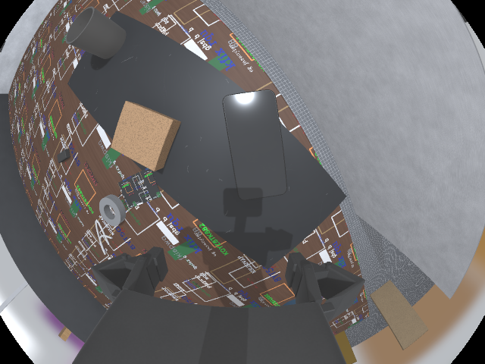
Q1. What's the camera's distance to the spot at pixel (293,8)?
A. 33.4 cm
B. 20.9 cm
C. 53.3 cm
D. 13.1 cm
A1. A. 33.4 cm

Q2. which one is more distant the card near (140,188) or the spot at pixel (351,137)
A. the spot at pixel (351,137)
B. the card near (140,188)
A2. A. the spot at pixel (351,137)

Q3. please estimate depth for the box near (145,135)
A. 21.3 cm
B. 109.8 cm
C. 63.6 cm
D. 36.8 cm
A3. A. 21.3 cm

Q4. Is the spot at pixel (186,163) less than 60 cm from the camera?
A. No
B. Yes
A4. B. Yes

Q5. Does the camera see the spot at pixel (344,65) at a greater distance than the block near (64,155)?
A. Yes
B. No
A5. A. Yes

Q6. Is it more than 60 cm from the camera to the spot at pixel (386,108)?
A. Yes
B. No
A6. B. No

